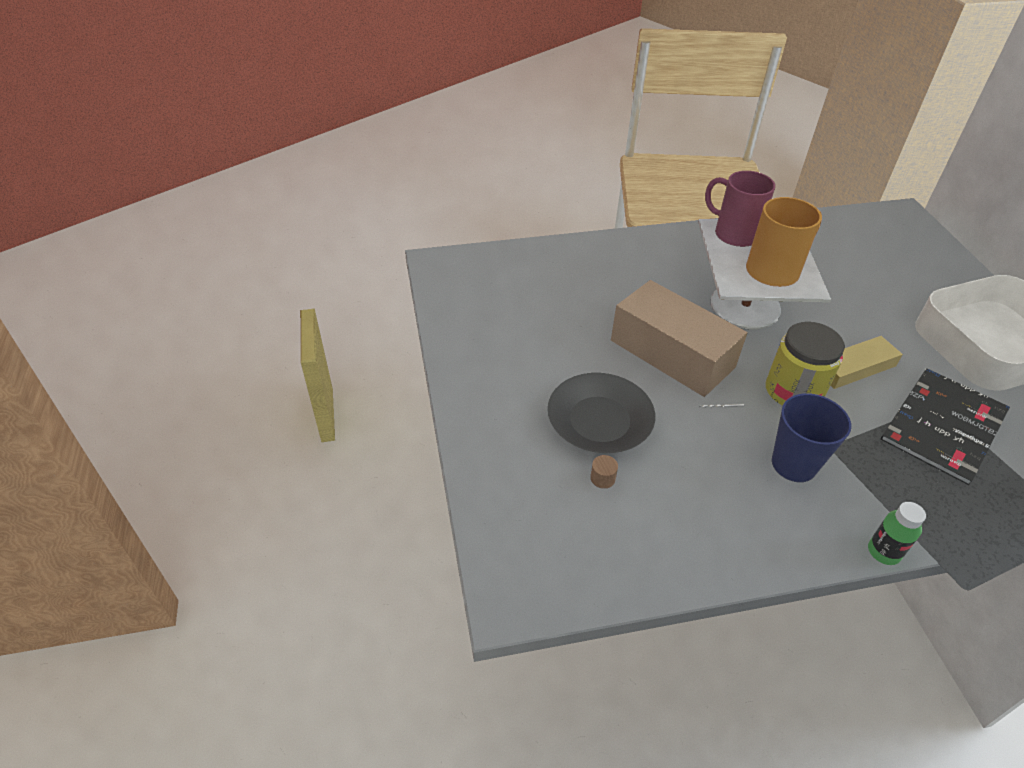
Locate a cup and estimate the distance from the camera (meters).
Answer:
(811, 424), 1.043 meters

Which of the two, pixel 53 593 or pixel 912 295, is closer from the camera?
pixel 912 295

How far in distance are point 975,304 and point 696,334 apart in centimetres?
57.0

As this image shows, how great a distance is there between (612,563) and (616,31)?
13.382 ft

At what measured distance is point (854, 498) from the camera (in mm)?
1020

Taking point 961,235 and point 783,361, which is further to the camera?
point 961,235

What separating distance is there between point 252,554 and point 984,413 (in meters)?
1.62

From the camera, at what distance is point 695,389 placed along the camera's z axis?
1.15 m

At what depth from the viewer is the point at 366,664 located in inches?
66.94

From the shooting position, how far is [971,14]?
79.10 inches

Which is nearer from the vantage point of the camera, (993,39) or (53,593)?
(53,593)

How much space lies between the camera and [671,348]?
1.14 m

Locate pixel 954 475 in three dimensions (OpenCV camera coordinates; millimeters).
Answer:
(624, 129, 1047)

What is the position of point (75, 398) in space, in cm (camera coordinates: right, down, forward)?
(-132.2, 4.4, 224.8)

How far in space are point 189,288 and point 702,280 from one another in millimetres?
1958

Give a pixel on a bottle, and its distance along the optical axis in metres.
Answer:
(897, 533), 0.908 metres

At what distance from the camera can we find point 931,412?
112.0 cm

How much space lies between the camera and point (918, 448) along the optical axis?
1.07 meters

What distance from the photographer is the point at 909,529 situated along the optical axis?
2.953 feet
